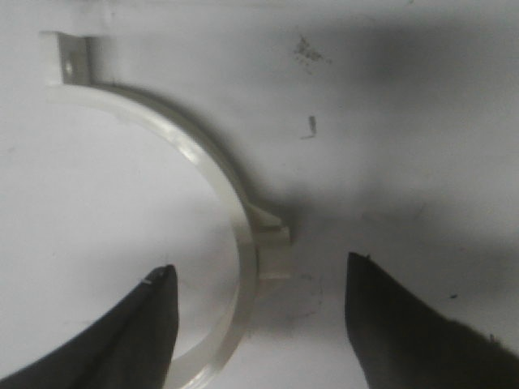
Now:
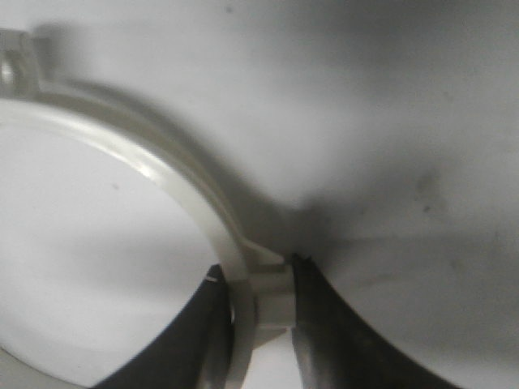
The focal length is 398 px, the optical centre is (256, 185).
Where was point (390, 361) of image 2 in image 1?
on the gripper
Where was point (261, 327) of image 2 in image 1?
moved
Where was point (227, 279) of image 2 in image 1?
on the gripper
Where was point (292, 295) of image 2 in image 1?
on the gripper
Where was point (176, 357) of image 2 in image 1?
on the gripper
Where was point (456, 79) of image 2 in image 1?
out of view
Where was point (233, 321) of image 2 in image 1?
on the gripper
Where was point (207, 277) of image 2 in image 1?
on the gripper
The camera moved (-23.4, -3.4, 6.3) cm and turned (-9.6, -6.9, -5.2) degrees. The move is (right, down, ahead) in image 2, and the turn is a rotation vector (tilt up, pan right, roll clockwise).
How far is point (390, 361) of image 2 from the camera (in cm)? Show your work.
Same point in image 1: it moves with the camera, so can't triangulate
Estimated depth ≈ 6.7 cm
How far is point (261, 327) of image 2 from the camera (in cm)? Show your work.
Same point in image 1: it moved, so can't triangulate
Estimated depth ≈ 11.3 cm
